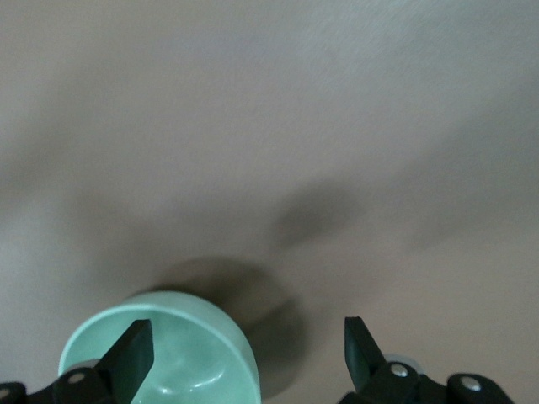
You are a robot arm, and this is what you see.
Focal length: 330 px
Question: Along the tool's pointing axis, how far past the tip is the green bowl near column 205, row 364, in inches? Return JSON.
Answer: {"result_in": 3.1}

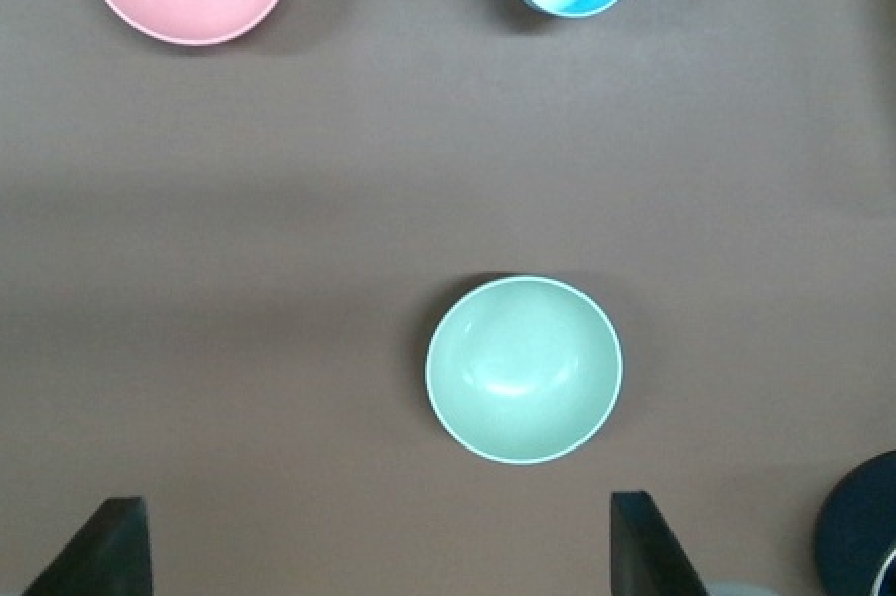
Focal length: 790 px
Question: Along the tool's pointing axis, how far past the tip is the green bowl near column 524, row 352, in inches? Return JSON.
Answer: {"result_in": 15.8}

